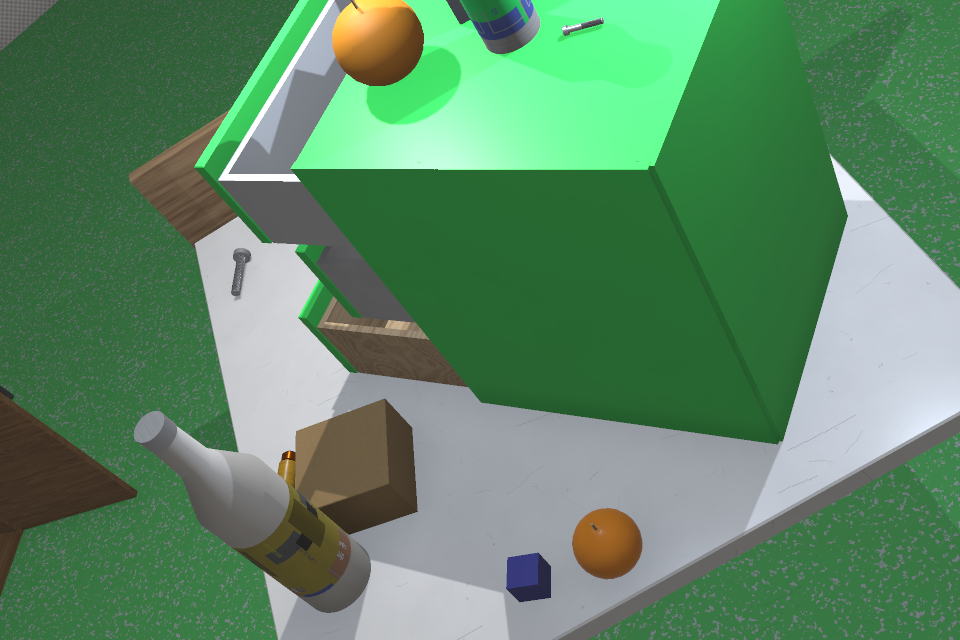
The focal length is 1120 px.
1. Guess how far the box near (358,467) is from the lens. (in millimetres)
1112mm.
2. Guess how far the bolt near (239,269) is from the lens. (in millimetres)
1464mm.
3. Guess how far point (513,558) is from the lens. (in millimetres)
1011mm.
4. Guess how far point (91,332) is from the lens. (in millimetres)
2764mm.
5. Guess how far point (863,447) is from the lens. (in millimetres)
962mm.
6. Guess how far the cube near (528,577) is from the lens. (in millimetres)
993mm.
